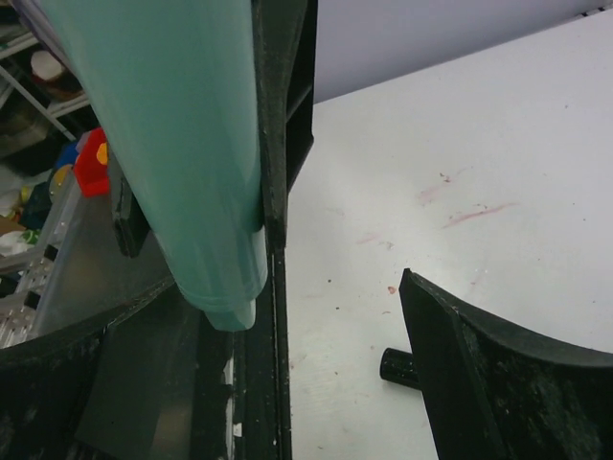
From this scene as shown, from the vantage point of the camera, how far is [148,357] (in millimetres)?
111

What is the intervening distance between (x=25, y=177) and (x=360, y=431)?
2.900 meters

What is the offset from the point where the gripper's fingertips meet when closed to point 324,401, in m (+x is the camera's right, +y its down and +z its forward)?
(0.025, 0.195, 0.327)

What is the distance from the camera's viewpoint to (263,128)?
0.335 ft

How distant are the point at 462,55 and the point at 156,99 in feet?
2.954

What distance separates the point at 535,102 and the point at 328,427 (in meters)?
0.618

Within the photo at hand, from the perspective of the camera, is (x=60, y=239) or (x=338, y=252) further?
(x=60, y=239)

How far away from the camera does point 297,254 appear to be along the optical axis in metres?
0.620

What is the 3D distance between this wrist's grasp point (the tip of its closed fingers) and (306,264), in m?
0.453

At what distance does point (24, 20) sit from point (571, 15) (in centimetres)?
105.5

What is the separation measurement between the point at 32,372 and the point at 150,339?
1.92 inches

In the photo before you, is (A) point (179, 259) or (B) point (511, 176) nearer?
(A) point (179, 259)

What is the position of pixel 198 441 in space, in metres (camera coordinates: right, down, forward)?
(-0.147, 0.278, 0.495)

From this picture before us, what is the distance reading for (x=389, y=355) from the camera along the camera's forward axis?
1.465 feet

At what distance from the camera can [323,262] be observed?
595 mm

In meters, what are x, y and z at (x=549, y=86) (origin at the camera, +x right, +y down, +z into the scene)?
(0.420, -0.254, 0.650)

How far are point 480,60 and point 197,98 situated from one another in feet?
2.722

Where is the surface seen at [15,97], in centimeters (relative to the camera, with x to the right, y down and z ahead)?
(-172.1, -79.0, 218.0)

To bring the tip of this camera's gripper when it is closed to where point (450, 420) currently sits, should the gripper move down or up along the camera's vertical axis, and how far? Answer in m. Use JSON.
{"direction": "down", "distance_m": 0.031}

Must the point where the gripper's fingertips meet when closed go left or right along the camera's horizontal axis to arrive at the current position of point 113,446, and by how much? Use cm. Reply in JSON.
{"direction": "left", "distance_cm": 4.2}

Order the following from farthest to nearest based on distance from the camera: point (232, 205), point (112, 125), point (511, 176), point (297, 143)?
point (511, 176) > point (297, 143) > point (232, 205) > point (112, 125)

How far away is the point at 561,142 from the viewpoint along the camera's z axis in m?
0.579

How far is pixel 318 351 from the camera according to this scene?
515mm

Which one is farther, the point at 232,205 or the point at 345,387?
the point at 345,387

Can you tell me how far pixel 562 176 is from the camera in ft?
1.788

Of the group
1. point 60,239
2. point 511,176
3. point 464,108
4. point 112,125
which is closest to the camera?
point 112,125

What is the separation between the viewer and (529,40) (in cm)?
73.4
